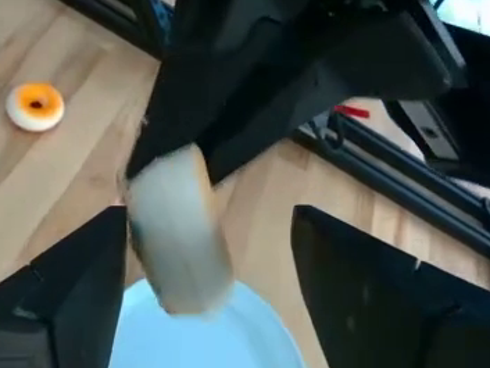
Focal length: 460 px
The depth of the small yellow donut at (35, 104) is 40.9 cm.
The physical width of the small yellow donut at (35, 104) comes out to 5.1 cm.
